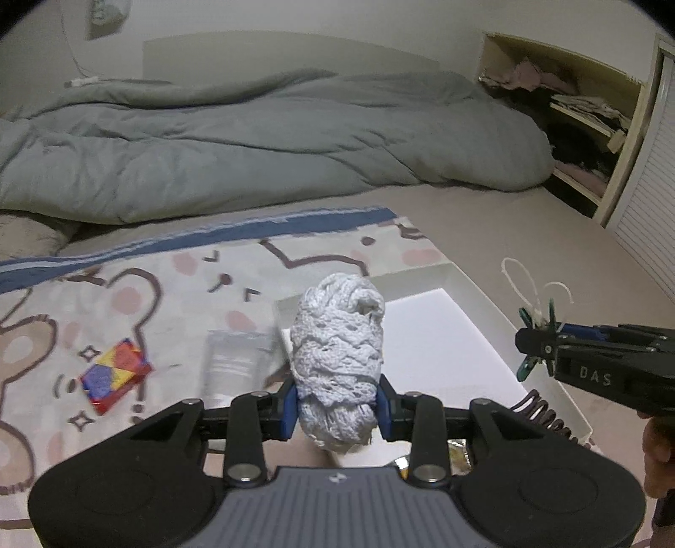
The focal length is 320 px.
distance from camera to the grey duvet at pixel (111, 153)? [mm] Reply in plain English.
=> Approximately 477 mm.
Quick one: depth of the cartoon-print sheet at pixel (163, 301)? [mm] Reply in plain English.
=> Maybe 385 mm.
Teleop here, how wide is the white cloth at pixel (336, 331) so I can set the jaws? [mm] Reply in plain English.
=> I'd estimate 39 mm.
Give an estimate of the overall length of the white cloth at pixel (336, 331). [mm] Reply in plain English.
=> It's about 82 mm long.
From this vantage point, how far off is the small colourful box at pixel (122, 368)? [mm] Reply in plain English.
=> The camera is 301 mm from the small colourful box at pixel (122, 368).
